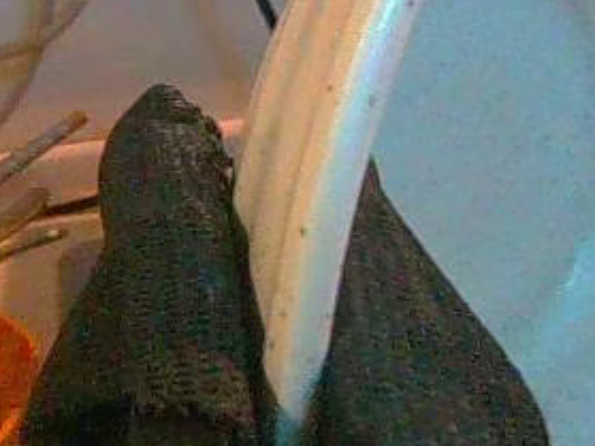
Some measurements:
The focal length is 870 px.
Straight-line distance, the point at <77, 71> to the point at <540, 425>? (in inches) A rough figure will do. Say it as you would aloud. Seventeen inches.
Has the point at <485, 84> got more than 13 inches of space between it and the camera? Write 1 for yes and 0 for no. 0
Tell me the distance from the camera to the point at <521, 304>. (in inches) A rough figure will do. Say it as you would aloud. Six inches.
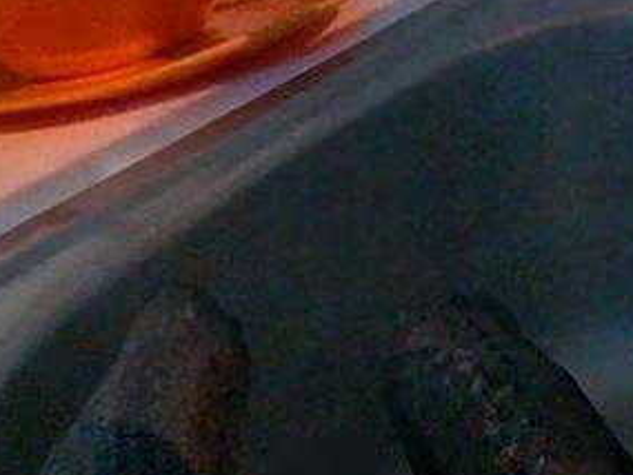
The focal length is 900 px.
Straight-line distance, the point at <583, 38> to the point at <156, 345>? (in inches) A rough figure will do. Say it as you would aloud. Eleven inches.
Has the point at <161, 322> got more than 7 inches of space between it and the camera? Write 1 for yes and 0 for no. 0
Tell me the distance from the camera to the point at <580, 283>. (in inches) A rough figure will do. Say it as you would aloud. Fourteen inches.
